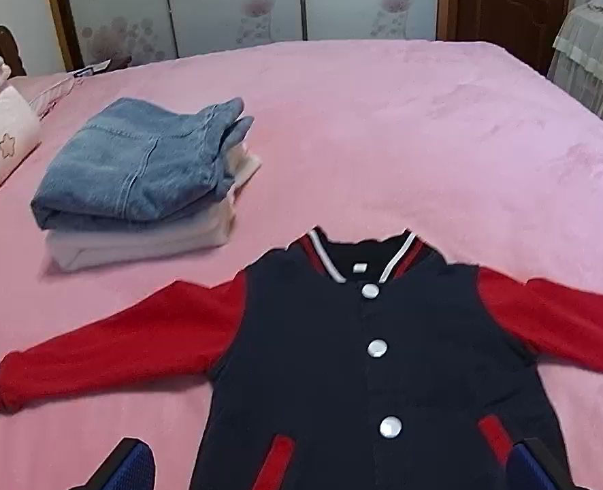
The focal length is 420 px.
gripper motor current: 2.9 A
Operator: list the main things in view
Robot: A navy and red jacket, a stack of folded clothes with denim on top, a pink-covered bed, part of a pillow, cabinet doors with a floral pattern, and two gripper tips.
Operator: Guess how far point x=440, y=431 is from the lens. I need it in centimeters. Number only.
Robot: 29.0
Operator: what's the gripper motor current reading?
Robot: 2.9 A
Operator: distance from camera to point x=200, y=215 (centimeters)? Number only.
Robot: 49.9
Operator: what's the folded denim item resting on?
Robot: Folded white fabric
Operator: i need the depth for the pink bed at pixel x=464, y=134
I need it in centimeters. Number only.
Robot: 72.5
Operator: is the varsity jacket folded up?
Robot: No, it's spread out.
